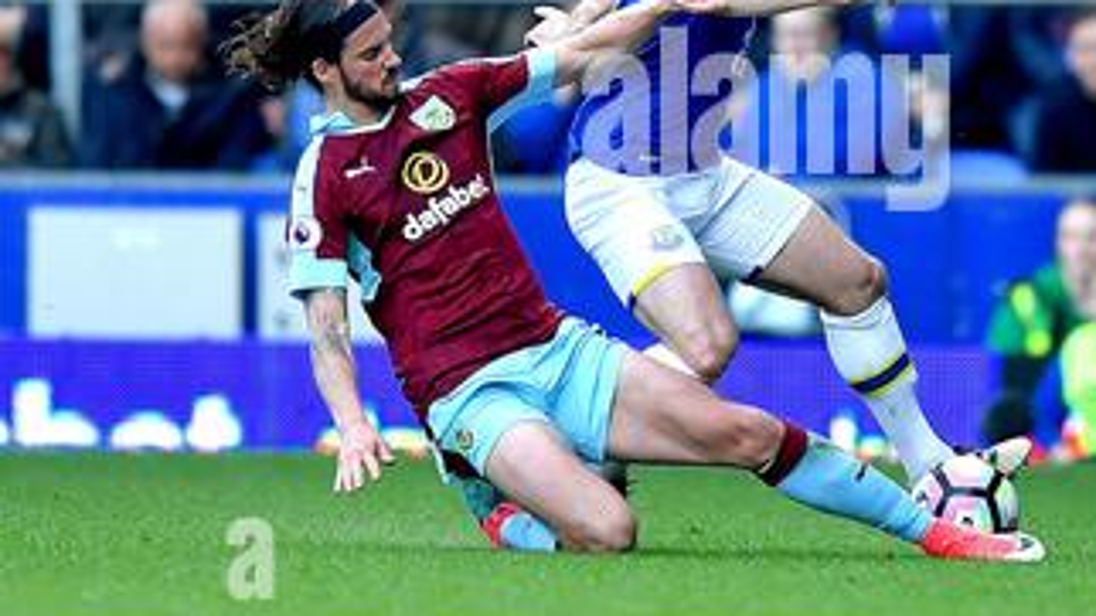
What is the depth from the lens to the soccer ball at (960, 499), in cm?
1195.3
